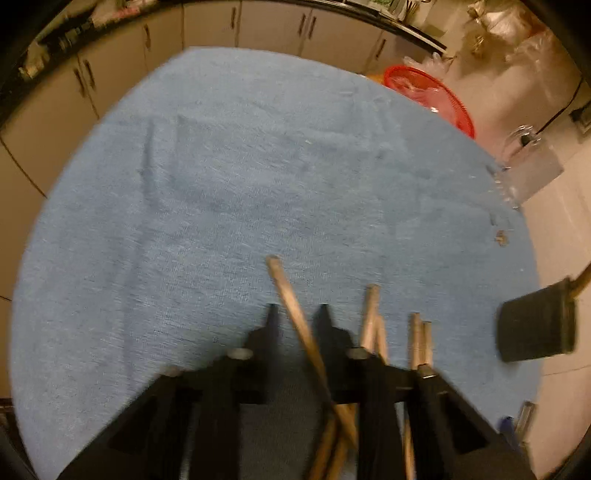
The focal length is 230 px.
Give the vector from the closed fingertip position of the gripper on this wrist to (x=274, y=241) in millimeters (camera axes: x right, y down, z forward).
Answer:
(-13, -42, 8)

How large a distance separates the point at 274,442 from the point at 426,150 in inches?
12.53

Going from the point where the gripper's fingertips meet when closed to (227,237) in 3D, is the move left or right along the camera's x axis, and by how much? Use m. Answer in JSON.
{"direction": "left", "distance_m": 0.041}

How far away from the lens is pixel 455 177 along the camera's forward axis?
8.72 inches

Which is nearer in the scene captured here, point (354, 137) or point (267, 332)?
point (267, 332)

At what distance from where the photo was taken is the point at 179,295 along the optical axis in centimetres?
11.5

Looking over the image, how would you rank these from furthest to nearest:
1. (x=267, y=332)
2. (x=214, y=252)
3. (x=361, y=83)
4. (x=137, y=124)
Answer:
1. (x=361, y=83)
2. (x=137, y=124)
3. (x=214, y=252)
4. (x=267, y=332)

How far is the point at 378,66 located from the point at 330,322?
4.044 feet

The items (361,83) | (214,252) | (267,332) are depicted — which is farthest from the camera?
(361,83)

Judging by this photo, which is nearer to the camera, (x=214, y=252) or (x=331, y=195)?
(x=214, y=252)

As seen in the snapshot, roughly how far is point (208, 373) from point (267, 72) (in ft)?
1.027

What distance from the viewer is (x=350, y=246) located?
14.9 cm

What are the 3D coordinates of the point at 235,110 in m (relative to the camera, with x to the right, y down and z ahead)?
(-0.056, -0.135, 0.178)

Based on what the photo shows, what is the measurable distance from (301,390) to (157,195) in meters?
0.154

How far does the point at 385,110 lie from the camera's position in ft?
0.779

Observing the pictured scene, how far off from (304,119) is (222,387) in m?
0.216

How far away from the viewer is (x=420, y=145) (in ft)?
0.736

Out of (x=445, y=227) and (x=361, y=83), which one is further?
(x=361, y=83)

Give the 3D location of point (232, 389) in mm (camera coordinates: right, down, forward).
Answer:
(-21, 46, 65)

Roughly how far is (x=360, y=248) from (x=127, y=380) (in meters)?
0.172

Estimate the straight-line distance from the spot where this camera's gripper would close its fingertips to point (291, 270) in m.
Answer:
0.025

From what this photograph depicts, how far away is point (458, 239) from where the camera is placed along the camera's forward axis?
0.594 ft

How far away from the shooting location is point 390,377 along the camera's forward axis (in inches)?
2.67

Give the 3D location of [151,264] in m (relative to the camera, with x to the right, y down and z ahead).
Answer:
(-0.086, 0.007, 0.117)

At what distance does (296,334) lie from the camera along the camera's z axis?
12.1 centimetres

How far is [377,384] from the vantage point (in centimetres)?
6.3

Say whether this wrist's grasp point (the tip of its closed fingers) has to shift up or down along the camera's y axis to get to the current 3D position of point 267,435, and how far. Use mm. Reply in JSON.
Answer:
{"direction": "down", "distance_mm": 67}
